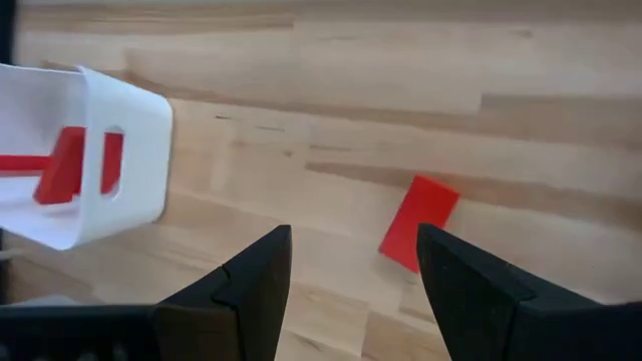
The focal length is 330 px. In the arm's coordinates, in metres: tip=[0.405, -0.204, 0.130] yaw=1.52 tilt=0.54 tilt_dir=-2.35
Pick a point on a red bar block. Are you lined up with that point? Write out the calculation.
Red bar block: pixel (431, 199)
Spot straight below the gripper: (415, 208)
Error right in the image ≈ 0.010 m
Error up in the image ≈ 0.007 m
Image right, in the arm's axes = (cos(yaw), sin(yaw)) = (cos(1.52), sin(1.52)) = (0.051, 0.999)
Image up, in the arm's axes = (-sin(yaw), cos(yaw)) = (-0.999, 0.051)
Move = error right · image right + error up · image up = 0.010 · (0.051, 0.999) + 0.007 · (-0.999, 0.051) = (-0.006, 0.010) m
Goal = tip + move = (0.405, -0.204) + (-0.006, 0.010) = (0.399, -0.194) m
Distance to move = √((-0.006)² + 0.010²) = 0.012 m
Lined up (within 0.02 m)? 0.012 < 0.02, so yes
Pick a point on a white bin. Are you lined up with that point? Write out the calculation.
White bin: pixel (52, 99)
Spot straight below the gripper: (415, 208)
Error right in the image ≈ -0.391 m
Error up in the image ≈ 0.104 m
Image right, in the arm's axes = (cos(yaw), sin(yaw)) = (cos(1.52), sin(1.52)) = (0.051, 0.999)
Image up, in the arm's axes = (-sin(yaw), cos(yaw)) = (-0.999, 0.051)
Move = error right · image right + error up · image up = -0.391 · (0.051, 0.999) + 0.104 · (-0.999, 0.051) = (-0.124, -0.385) m
Goal = tip + move = (0.405, -0.204) + (-0.124, -0.385) = (0.281, -0.589) m
Distance to move = √((-0.124)² + (-0.385)²) = 0.404 m
Lined up (within 0.02 m)? 0.404 ≥ 0.02, so no
